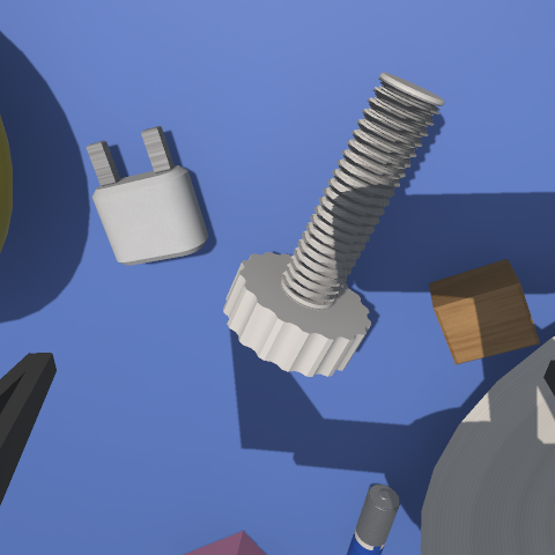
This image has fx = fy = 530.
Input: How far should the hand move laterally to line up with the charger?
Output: Left by 0.047m.
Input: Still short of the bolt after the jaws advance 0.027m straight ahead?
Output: Yes.
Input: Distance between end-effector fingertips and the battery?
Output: Approx. 0.157m.
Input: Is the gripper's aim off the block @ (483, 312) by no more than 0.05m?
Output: No.
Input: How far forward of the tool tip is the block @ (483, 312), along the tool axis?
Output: Approx. 0.058m.
